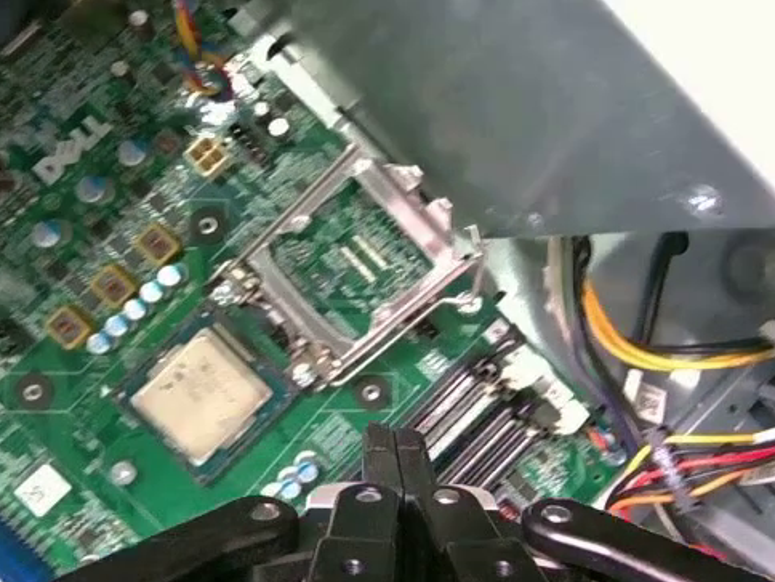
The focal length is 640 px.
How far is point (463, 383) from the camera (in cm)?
20.6
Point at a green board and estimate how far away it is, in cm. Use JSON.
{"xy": [31, 218], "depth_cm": 19.8}
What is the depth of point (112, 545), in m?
0.20
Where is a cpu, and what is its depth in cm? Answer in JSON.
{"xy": [196, 396], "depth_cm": 19.7}
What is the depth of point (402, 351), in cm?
20.9
